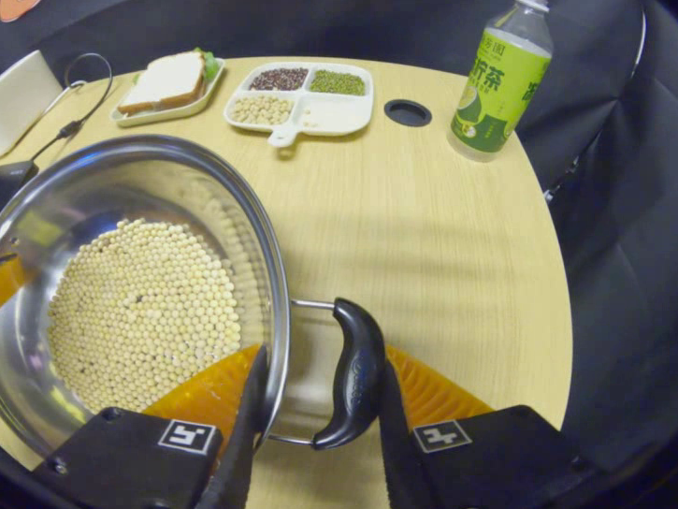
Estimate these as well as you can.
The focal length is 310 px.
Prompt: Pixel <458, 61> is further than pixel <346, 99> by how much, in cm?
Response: 14.2 centimetres

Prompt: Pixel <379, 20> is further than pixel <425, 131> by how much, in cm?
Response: 8.3 centimetres

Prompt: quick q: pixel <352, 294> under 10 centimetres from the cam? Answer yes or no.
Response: no

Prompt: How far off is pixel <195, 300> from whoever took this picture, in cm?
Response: 19.3 centimetres

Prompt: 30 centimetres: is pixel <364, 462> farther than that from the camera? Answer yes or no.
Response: no

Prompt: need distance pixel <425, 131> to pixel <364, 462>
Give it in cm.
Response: 34.9 centimetres

